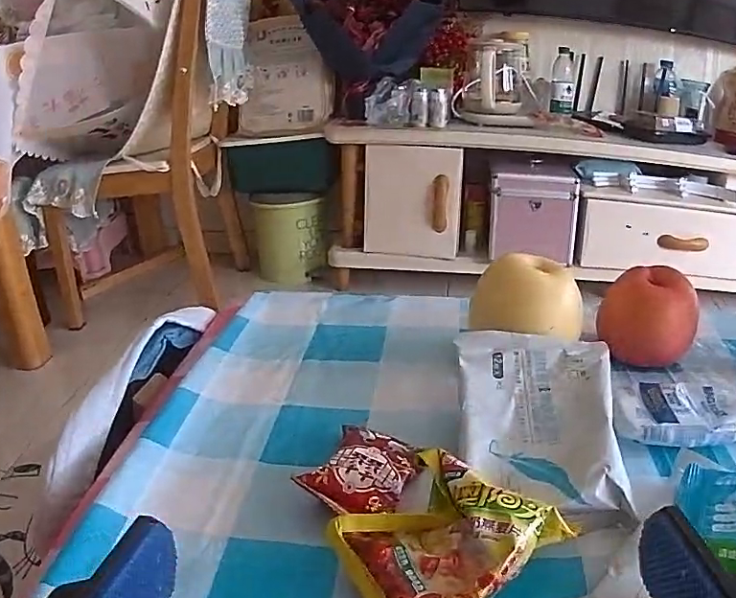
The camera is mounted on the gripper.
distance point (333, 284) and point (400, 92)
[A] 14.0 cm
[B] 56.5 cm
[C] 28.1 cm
B

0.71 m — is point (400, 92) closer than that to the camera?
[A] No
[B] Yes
A

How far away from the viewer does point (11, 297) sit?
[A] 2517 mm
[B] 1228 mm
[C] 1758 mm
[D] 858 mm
B

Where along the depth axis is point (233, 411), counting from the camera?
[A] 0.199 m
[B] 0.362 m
B

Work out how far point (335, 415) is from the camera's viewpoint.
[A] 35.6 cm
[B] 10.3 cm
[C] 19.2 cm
A

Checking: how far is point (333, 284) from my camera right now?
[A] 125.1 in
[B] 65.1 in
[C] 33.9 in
B

